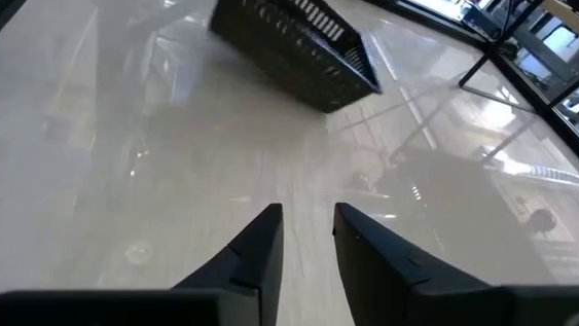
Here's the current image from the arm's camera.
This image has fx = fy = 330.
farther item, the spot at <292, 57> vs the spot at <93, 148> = the spot at <292, 57>
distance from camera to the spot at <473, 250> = 0.28 m
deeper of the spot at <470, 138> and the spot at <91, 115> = the spot at <470, 138>
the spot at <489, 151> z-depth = 0.41 m
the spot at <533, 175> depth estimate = 0.41 m
